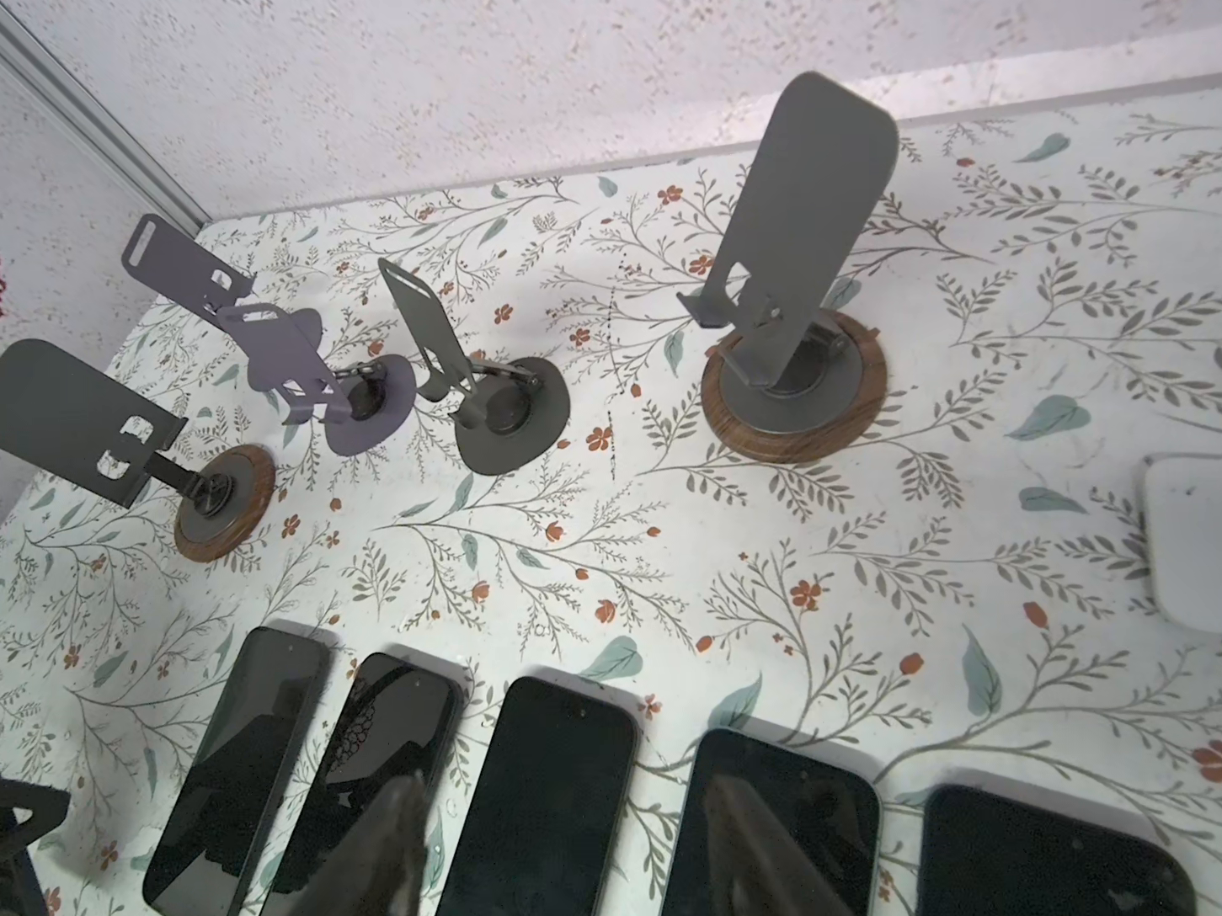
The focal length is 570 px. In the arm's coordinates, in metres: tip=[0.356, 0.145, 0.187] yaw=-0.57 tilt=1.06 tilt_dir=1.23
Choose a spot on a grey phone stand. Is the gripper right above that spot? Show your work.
Grey phone stand: at (42, 405)
Spot straight below the gripper: (720, 836)
Gap right in the image ≈ -0.373 m
Gap up in the image ≈ 0.226 m
Image right, in the arm's axes = (cos(yaw), sin(yaw)) = (cos(-0.57), sin(-0.57)) = (0.842, -0.540)
Image up, in the arm's axes = (-sin(yaw), cos(yaw)) = (0.540, 0.842)
Move = gap right × image right + gap up × image up = -0.373 × (0.842, -0.540) + 0.226 × (0.540, 0.842) = (-0.192, 0.392) m
Goal = tip + move = (0.356, 0.145) + (-0.192, 0.392) = (0.164, 0.537) m
Length of the move = √((-0.192)² + 0.392²) = 0.436 m
Lined up (within 0.02 m)? 0.436 ≥ 0.02, so no
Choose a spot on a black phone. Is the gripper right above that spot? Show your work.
Black phone: at (1053, 907)
Spot straight below the gripper: (720, 836)
Gap right in the image ≈ 0.105 m
Gap up in the image ≈ -0.021 m
Image right, in the arm's axes = (cos(yaw), sin(yaw)) = (cos(-0.57), sin(-0.57)) = (0.842, -0.540)
Image up, in the arm's axes = (-sin(yaw), cos(yaw)) = (0.540, 0.842)
Move = gap right × image right + gap up × image up = 0.105 × (0.842, -0.540) + (-0.021) × (0.540, 0.842) = (0.077, -0.074) m
Goal = tip + move = (0.356, 0.145) + (0.077, -0.074) = (0.433, 0.071) m
Length of the move = √(0.077² + (-0.074)²) = 0.107 m
Lined up (within 0.02 m)? 0.107 ≥ 0.02, so no
